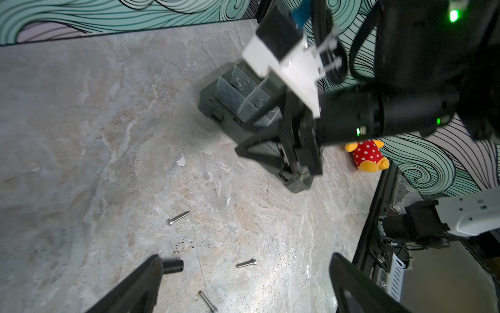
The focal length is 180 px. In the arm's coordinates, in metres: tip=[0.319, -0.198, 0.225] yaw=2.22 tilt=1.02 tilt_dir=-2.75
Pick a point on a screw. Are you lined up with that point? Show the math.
Screw: pixel (186, 213)
Spot straight below the gripper: (194, 261)
Error right in the picture ≈ -0.022 m
Error up in the picture ≈ 0.067 m
Picture right, in the arm's axes = (cos(yaw), sin(yaw)) = (cos(2.22), sin(2.22)) = (-0.605, 0.797)
Picture up, in the arm's axes = (-sin(yaw), cos(yaw)) = (-0.797, -0.605)
Move = error right × picture right + error up × picture up = -0.022 × (-0.605, 0.797) + 0.067 × (-0.797, -0.605) = (-0.040, -0.058) m
Goal = tip + move = (0.319, -0.198) + (-0.040, -0.058) = (0.279, -0.256) m
Distance to move = √((-0.040)² + (-0.058)²) = 0.070 m
Lined up (within 0.02 m)? 0.070 ≥ 0.02, so no
